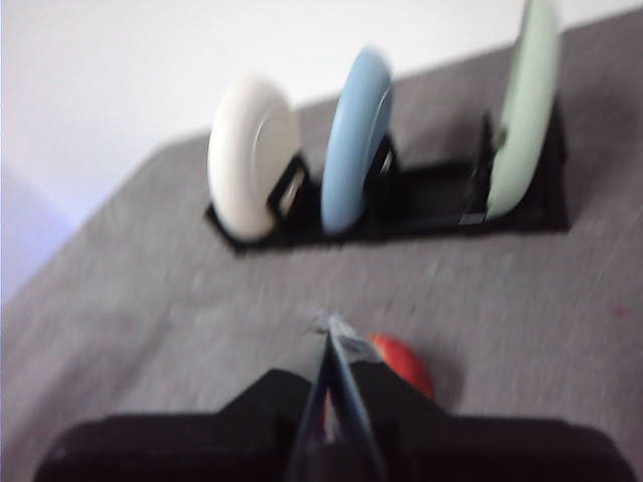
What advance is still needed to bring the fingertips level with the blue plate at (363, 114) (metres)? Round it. 0.29 m
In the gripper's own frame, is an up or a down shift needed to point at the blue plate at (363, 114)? up
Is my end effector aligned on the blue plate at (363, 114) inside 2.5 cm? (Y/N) N
